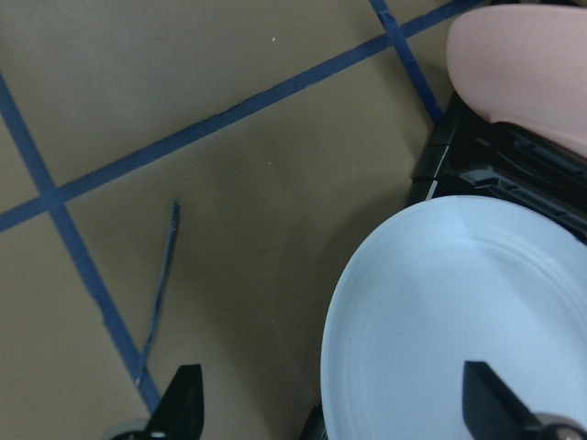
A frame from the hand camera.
Distance from pixel [73, 306] to pixel [289, 357]? Give it in centimeters. Round it. Leave out the unit. -> 12
Pixel [456, 318] is how far from the camera? Give it in centimeters. Round it. Leave out the unit. -> 25
how far away is pixel [519, 189] from the camera in this shot
Give it in centimeters. Round it. Leave out the unit. -> 25
